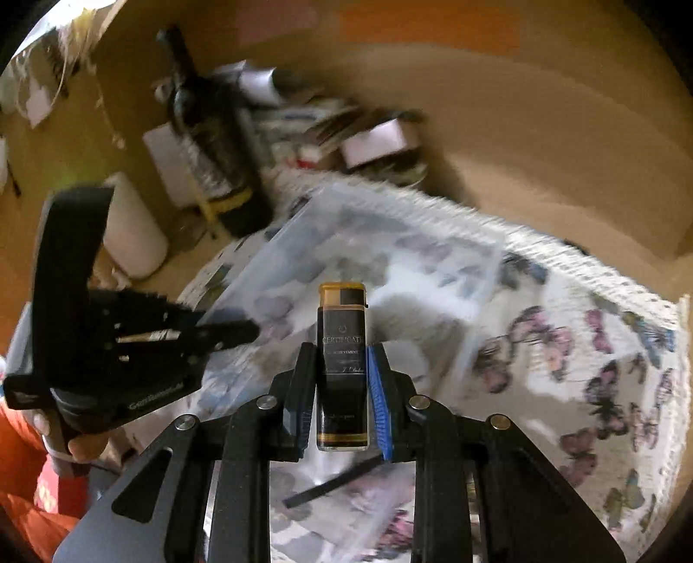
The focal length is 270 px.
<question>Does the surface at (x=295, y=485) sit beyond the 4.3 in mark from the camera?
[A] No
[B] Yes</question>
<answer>[B]</answer>
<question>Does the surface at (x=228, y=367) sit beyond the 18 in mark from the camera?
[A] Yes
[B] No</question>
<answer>[B]</answer>
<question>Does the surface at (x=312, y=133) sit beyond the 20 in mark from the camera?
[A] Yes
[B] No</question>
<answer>[B]</answer>
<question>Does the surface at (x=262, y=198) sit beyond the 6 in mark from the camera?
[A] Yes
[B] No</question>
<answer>[A]</answer>
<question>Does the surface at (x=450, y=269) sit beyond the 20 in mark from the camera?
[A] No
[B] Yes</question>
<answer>[A]</answer>
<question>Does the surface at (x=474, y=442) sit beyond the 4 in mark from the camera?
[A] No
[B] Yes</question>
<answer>[A]</answer>
